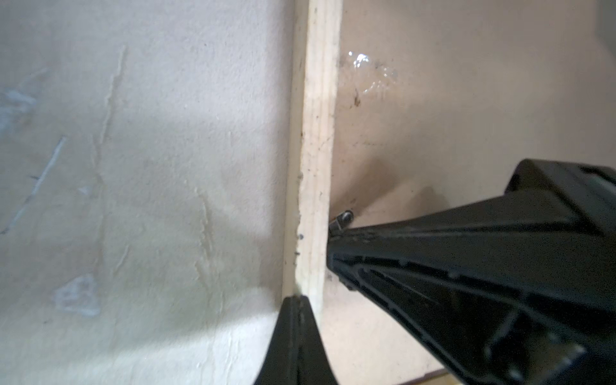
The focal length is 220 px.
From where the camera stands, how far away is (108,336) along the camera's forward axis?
0.297 ft

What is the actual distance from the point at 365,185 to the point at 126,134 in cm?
10.9

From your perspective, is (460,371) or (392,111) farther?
(392,111)

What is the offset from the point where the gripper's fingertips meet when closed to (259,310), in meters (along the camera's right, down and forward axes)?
(-0.018, 0.007, 0.013)

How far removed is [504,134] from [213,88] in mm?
175

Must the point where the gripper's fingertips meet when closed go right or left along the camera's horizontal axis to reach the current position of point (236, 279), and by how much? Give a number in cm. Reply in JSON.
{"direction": "left", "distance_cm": 2.8}

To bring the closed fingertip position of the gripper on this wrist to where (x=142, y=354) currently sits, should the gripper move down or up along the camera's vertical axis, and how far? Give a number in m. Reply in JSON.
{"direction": "down", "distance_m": 0.019}

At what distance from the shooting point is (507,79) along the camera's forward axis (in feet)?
0.439

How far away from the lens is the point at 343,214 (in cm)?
11.3

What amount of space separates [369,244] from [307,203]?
0.095ft

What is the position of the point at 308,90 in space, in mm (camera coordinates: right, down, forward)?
(4, -35, 84)

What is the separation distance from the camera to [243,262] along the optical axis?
0.102 m

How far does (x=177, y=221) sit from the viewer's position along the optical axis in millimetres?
92

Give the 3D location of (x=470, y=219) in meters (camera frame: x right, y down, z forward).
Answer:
(0.058, 0.010, 0.071)

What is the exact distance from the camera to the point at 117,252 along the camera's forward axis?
88 mm

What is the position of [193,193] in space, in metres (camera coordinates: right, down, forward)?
(-0.044, 0.003, 0.093)

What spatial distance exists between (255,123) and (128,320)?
0.313 feet

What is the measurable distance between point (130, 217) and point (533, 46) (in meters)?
0.241

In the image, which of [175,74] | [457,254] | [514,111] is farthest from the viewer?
[514,111]

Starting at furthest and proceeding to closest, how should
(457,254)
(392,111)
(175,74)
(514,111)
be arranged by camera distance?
(514,111), (392,111), (175,74), (457,254)

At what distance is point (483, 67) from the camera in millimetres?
128

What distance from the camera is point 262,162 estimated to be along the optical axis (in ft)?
0.323

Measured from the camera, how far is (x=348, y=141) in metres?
0.111

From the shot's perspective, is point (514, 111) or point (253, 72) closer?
point (253, 72)

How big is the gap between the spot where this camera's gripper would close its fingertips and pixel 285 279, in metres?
0.013

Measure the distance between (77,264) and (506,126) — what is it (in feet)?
0.774

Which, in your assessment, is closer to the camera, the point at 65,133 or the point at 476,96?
the point at 65,133
